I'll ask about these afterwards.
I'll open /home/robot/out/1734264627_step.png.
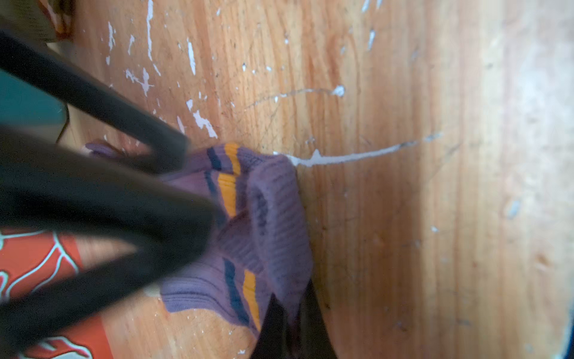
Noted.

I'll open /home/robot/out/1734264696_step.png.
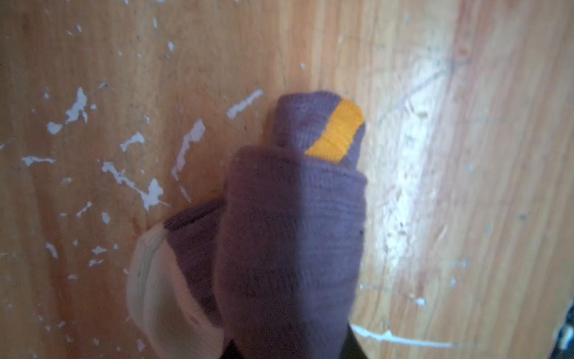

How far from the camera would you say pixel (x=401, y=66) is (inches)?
3.0
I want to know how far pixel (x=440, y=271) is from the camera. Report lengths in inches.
3.5
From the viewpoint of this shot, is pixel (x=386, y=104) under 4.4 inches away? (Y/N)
Y.
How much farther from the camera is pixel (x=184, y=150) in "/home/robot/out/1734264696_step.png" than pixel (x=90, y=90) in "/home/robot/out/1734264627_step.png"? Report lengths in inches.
1.3
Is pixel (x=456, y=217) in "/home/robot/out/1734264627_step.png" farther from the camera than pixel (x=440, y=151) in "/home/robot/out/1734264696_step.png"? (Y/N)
N.
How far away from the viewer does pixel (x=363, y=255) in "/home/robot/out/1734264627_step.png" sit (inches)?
3.0
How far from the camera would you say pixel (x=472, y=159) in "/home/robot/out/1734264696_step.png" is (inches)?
3.1
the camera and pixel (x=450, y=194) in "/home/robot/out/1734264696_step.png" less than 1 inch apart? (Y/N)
N.
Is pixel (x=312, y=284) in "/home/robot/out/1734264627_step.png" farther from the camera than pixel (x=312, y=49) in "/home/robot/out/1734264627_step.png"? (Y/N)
Y.
